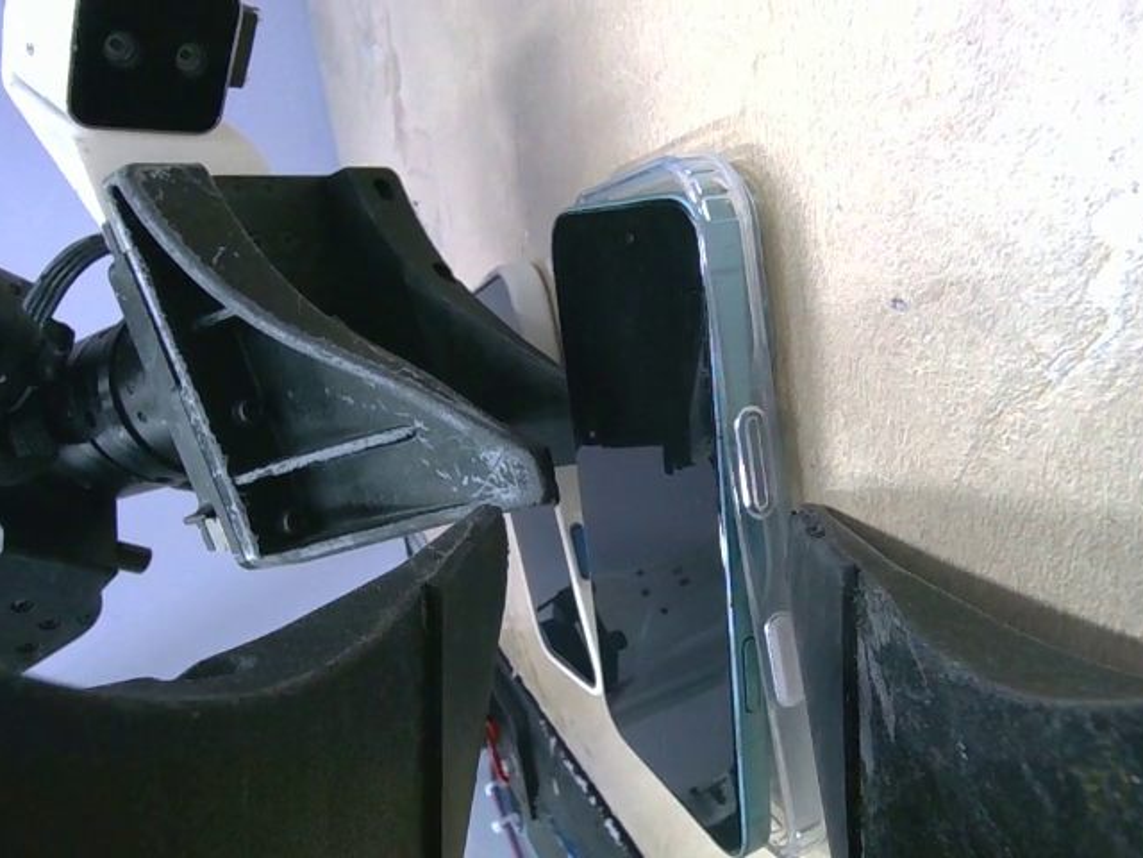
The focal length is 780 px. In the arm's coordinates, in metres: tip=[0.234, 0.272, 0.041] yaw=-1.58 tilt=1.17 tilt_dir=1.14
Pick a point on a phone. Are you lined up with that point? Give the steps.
Phone: at (642, 267)
Going straight down, the gripper lands at: (700, 506)
Error right in the picture ≈ -0.025 m
Error up in the picture ≈ 0.041 m
Picture right, in the arm's axes = (cos(yaw), sin(yaw)) = (cos(-1.58), sin(-1.58)) = (-0.009, -1.000)
Picture up, in the arm's axes = (-sin(yaw), cos(yaw)) = (1.000, -0.009)
Move = error right · picture right + error up · picture up = -0.025 · (-0.009, -1.000) + 0.041 · (1.000, -0.009) = (0.041, 0.025) m
Goal = tip + move = (0.234, 0.272) + (0.041, 0.025) = (0.275, 0.297) m
Distance to move = √(0.041² + 0.025²) = 0.048 m
Lined up (within 0.02 m)? 0.048 ≥ 0.02, so no
